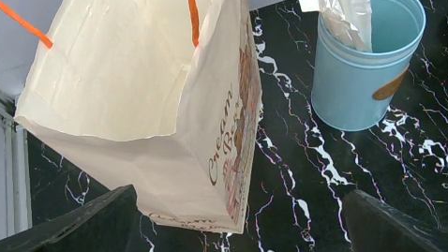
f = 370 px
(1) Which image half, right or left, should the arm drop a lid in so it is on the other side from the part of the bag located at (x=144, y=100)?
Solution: right
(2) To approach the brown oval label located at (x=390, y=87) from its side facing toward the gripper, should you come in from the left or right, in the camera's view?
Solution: left
